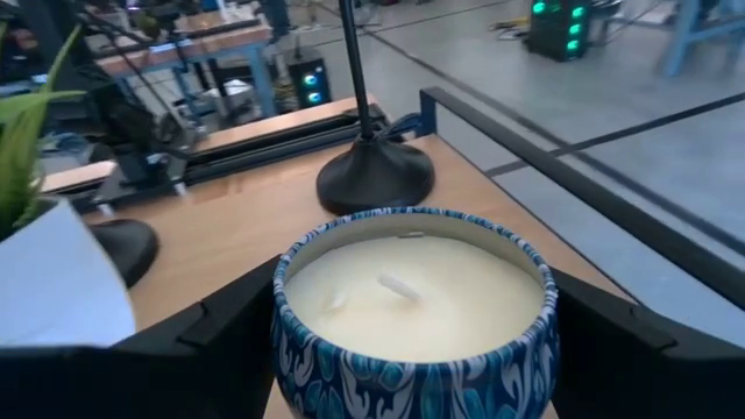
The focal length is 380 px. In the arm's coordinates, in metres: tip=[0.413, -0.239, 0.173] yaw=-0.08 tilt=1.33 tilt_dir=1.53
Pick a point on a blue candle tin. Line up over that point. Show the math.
Blue candle tin: at (413, 309)
Spot straight below the gripper: (407, 272)
Offset right in the picture ≈ 0.001 m
Offset up in the picture ≈ -0.024 m
Picture right, in the arm's axes = (cos(yaw), sin(yaw)) = (cos(-0.08), sin(-0.08)) = (0.997, -0.080)
Picture up, in the arm's axes = (-sin(yaw), cos(yaw)) = (0.080, 0.997)
Move = offset right × picture right + offset up × picture up = 0.001 × (0.997, -0.080) + (-0.024) × (0.080, 0.997) = (-0.001, -0.024) m
New position = tip + move = (0.413, -0.239) + (-0.001, -0.024) = (0.412, -0.263) m
Distance to move = √((-0.001)² + (-0.024)²) = 0.024 m
Lined up to begin with (within 0.02 m)? 0.024 ≥ 0.02, so no
